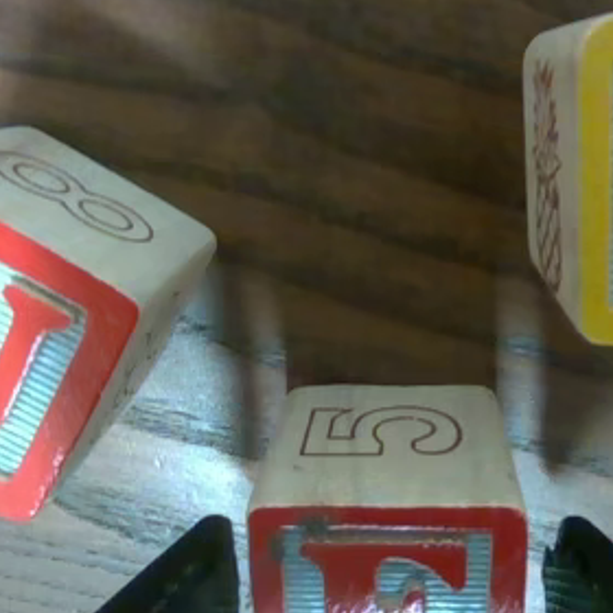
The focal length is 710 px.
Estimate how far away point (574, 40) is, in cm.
6.2
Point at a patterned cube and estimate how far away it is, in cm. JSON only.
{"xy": [388, 517], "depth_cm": 7.5}
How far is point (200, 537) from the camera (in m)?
0.087
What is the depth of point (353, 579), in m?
0.077
